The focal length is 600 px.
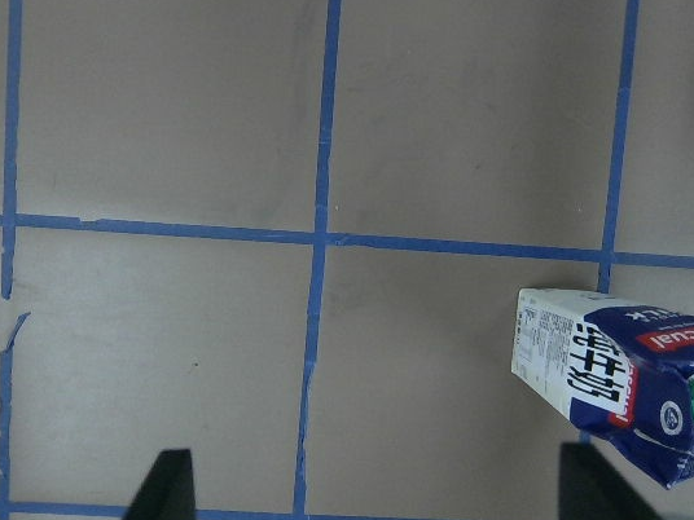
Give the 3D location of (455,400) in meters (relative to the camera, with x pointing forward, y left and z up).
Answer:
(0.511, -0.090, -0.117)

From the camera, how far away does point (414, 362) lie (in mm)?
504

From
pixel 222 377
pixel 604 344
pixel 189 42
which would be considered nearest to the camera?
pixel 604 344

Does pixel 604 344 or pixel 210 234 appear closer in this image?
pixel 604 344

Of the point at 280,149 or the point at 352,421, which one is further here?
the point at 352,421

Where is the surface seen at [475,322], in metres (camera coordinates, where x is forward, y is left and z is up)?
(0.504, -0.106, -0.052)

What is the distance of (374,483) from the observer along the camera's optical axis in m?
0.514

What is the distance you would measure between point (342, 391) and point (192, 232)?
179mm

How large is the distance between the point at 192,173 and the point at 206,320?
0.118 meters

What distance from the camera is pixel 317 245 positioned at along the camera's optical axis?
486 millimetres

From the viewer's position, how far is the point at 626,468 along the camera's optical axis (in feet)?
1.739

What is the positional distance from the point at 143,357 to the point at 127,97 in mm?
208

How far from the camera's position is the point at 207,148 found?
470 mm

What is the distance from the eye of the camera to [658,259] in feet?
1.667

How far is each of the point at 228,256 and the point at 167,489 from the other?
1.199ft

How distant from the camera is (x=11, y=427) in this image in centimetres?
48.6

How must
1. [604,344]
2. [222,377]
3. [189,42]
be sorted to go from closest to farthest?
[604,344] → [189,42] → [222,377]

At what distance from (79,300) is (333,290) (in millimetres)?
204

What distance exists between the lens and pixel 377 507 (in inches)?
20.36

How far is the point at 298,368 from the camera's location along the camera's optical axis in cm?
49.7

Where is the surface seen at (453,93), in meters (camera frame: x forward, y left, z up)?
(0.479, -0.085, 0.132)

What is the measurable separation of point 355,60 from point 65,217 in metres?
0.261
